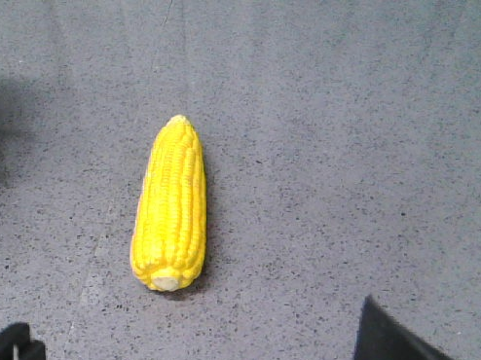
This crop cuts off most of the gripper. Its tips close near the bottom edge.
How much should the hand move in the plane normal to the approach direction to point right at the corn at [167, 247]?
Left: 0.7 in, then down: 2.1 in
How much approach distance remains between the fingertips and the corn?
7.4 in
